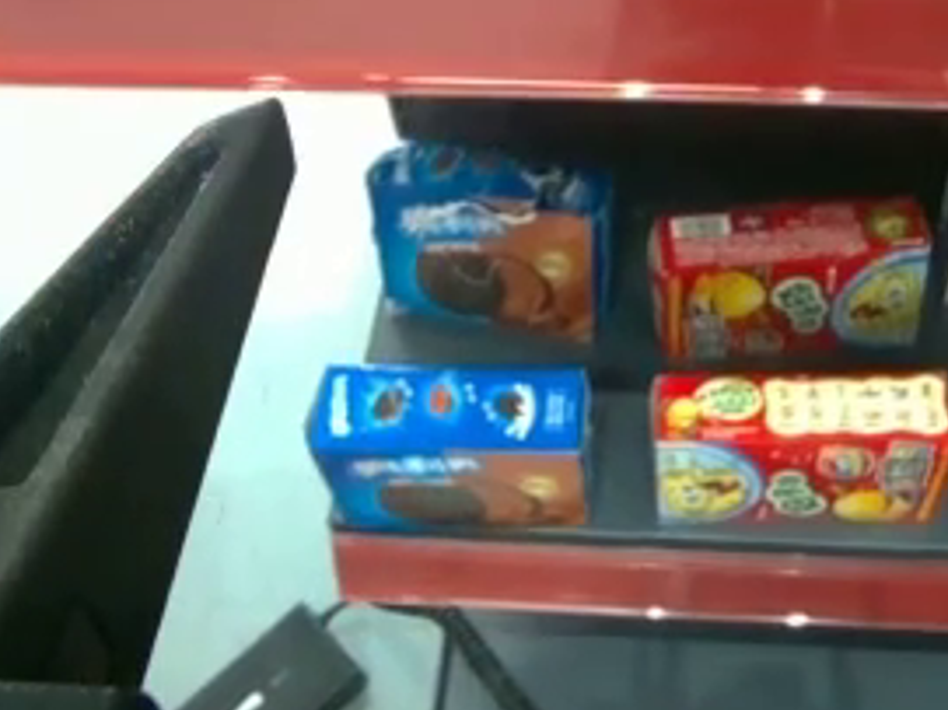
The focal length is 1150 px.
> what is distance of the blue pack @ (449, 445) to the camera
Its depth is about 48.6 cm.
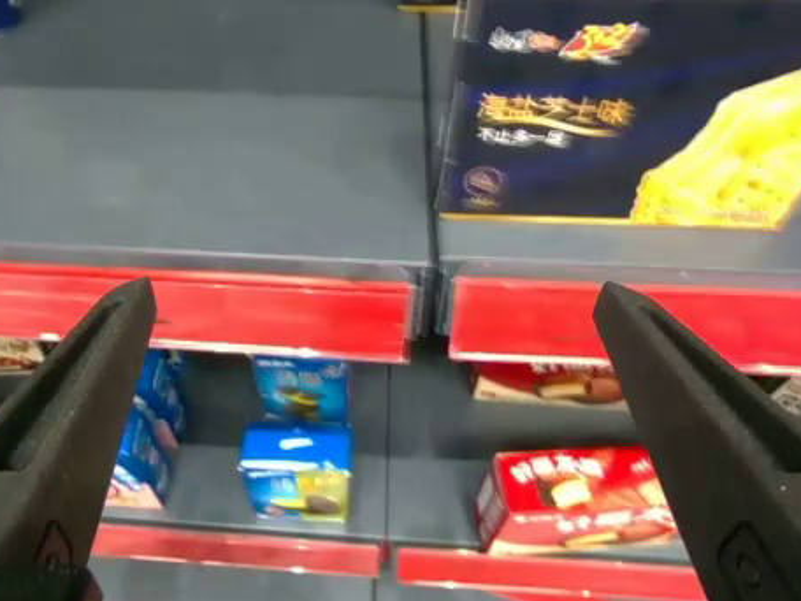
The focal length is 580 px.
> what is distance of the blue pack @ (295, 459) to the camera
Its depth is about 46.0 cm.
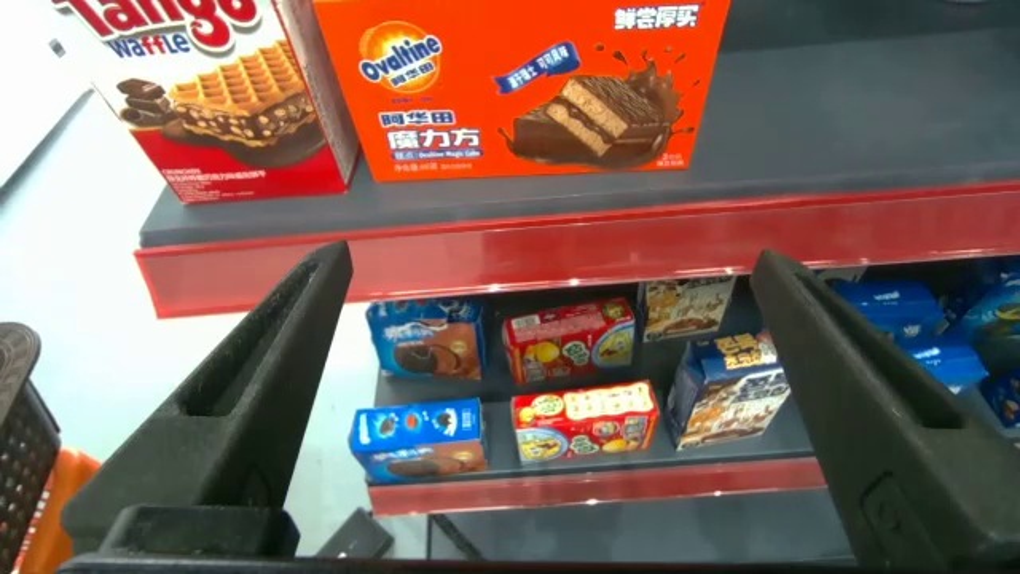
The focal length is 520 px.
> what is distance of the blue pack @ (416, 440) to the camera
Its depth is about 46.7 cm.
